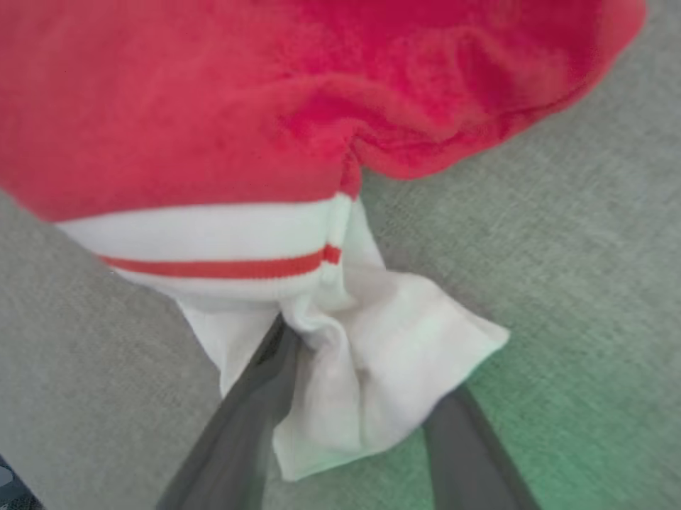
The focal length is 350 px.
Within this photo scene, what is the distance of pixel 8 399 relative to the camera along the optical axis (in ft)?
0.411

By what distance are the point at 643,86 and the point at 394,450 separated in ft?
0.349

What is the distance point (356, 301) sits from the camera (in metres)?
0.091

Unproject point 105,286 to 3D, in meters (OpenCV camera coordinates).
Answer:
(-0.074, 0.010, 0.109)

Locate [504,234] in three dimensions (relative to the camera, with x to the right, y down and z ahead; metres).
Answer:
(0.039, -0.005, 0.083)

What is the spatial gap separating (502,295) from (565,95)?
46mm

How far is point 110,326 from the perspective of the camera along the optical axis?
0.110 metres

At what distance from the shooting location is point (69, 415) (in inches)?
4.66

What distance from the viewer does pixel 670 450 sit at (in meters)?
0.079

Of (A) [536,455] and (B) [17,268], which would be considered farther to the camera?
(B) [17,268]

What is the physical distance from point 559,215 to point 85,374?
0.148m

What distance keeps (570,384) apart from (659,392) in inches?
0.77

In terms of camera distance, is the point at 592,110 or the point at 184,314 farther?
the point at 184,314

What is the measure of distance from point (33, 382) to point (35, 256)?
0.150 ft

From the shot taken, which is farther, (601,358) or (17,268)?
(17,268)

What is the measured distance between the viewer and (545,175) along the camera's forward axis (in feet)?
0.266

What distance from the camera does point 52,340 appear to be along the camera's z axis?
117 mm

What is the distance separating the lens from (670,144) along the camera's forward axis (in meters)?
0.077

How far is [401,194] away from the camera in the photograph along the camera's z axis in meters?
0.087

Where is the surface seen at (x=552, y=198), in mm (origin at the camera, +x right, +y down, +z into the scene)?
(49, -13, 81)

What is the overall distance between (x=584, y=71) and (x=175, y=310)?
119 mm
